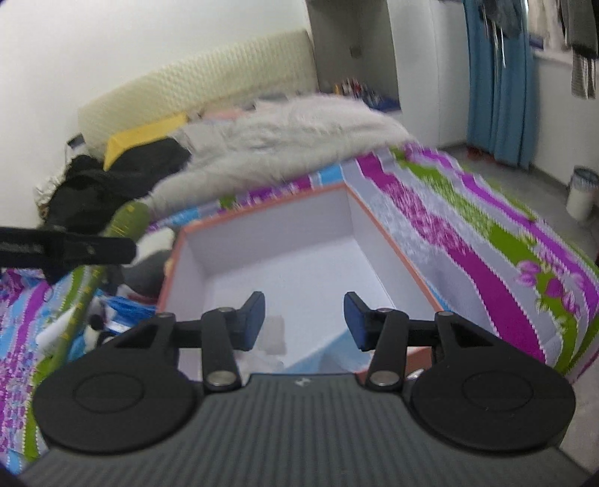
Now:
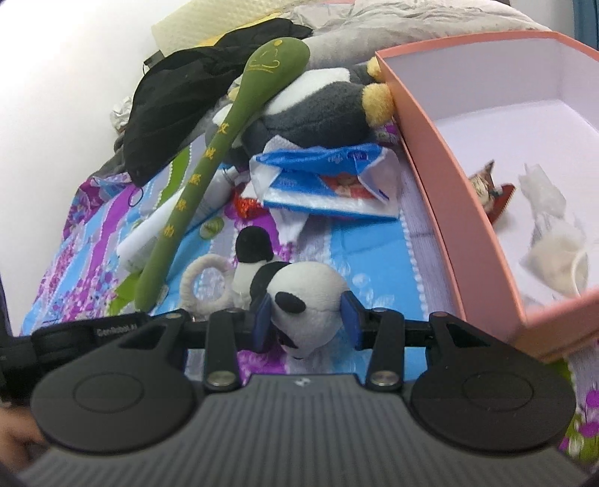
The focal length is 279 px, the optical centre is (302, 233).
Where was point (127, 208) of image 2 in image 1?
[41, 301]
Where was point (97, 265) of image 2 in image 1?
[21, 344]
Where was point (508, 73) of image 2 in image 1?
[290, 228]
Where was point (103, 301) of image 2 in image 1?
[28, 372]
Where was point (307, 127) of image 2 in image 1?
[138, 283]
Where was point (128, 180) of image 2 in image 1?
[42, 276]
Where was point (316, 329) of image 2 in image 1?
hidden
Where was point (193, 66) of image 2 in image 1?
[89, 194]
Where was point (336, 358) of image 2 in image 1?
hidden
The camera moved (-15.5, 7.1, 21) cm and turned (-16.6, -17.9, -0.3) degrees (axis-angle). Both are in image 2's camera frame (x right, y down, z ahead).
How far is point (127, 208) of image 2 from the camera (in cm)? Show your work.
In image 1: (41, 301)
Lens distortion: too large to triangulate
Estimated depth ≈ 57.0 cm
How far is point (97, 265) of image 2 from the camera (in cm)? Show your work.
In image 1: (21, 344)
Lens distortion: too large to triangulate
Estimated depth ≈ 46.7 cm
